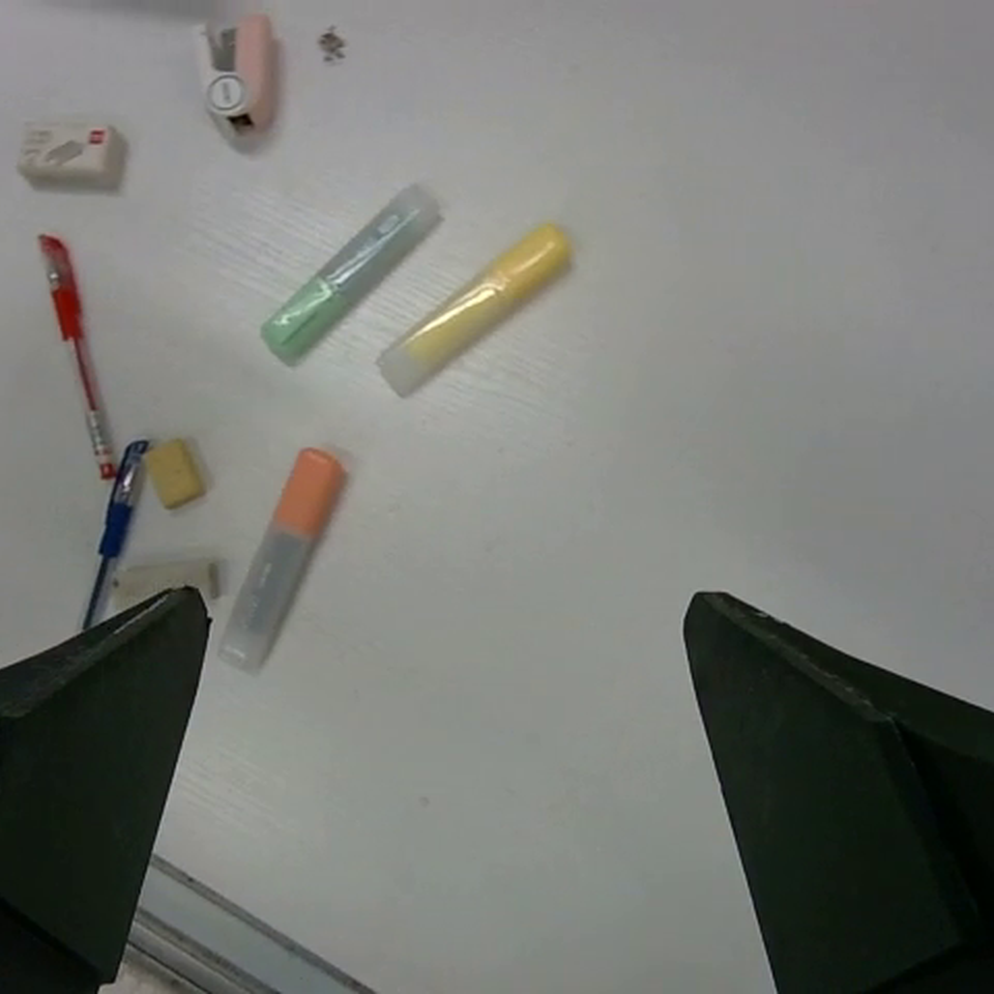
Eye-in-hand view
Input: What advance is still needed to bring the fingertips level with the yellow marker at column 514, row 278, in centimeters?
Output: About 27.7 cm along the axis.
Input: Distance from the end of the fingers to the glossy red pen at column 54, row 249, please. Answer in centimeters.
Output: 41.4 cm away.
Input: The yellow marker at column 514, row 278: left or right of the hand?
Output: The yellow marker at column 514, row 278? right.
